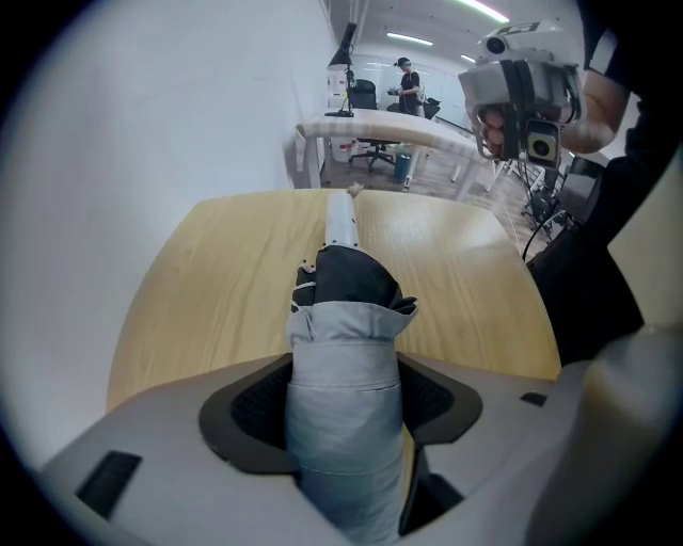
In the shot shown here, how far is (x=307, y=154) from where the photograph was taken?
2.258ft

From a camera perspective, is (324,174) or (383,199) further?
(324,174)

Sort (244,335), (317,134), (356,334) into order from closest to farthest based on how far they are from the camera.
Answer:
(356,334), (244,335), (317,134)

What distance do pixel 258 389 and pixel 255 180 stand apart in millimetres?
631

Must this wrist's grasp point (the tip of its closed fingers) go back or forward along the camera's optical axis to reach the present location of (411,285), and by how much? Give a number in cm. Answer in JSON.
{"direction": "forward", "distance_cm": 5.0}

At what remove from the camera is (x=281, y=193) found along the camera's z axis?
253 mm

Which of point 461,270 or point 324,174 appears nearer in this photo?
point 461,270

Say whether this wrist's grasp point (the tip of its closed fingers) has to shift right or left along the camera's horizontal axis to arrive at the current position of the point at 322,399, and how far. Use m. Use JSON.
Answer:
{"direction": "left", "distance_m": 0.018}

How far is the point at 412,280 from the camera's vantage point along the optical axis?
0.16m

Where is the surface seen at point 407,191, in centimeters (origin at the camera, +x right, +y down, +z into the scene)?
(74.2, -92.5, 160.2)

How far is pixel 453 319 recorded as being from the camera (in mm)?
138

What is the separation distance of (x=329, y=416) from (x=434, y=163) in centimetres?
317.0

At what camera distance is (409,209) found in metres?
0.23

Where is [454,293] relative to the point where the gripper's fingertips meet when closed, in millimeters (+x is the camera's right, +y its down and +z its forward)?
(115, -32, 43)

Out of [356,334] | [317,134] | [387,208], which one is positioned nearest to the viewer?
[356,334]

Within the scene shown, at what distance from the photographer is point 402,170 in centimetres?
163.2

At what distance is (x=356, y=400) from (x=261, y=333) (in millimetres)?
99

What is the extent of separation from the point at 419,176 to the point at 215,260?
240.3cm

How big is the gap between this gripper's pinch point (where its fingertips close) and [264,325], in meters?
0.08

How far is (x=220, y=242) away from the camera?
0.19 m

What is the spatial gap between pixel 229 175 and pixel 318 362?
50.9 centimetres

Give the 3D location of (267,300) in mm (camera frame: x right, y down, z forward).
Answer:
(-72, 26, 150)

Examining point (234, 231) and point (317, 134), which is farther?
point (317, 134)

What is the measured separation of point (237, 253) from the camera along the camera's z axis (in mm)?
183

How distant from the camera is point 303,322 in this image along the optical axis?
10.0 cm

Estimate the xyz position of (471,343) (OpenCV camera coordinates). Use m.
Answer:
(0.127, 0.068, 0.124)

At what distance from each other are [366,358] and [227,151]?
0.55 m
